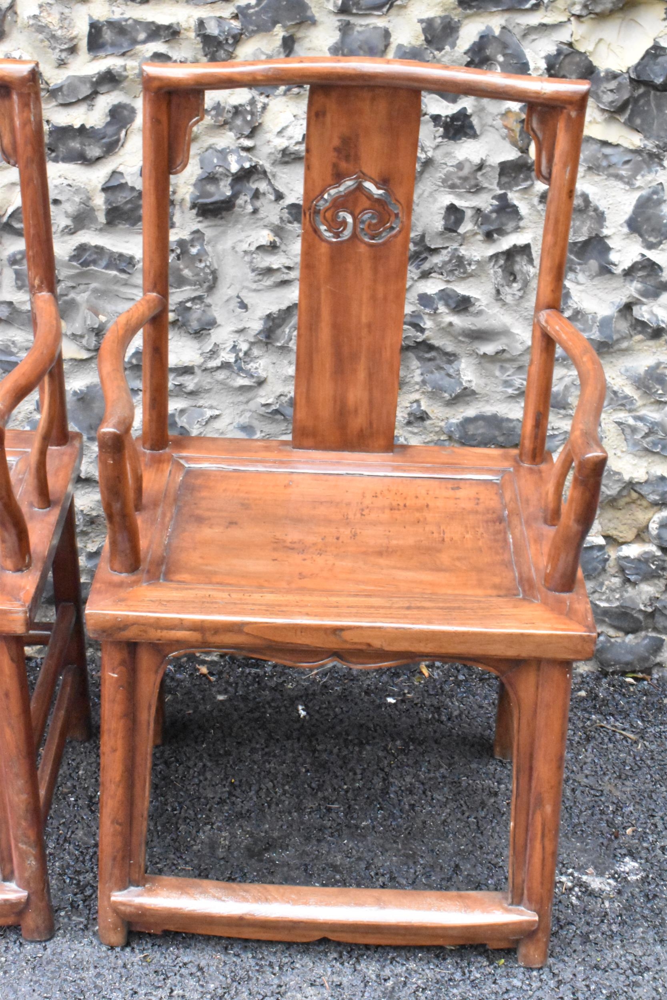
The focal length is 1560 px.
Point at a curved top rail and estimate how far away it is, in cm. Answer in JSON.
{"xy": [363, 77], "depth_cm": 183.1}
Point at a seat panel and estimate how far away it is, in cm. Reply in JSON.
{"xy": [343, 554], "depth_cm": 183.6}
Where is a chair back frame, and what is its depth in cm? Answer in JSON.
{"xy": [391, 150], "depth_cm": 188.3}
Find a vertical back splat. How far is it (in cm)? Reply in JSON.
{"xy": [353, 266], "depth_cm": 192.6}
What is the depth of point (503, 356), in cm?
222.0
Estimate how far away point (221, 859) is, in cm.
204.7
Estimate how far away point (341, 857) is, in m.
2.060
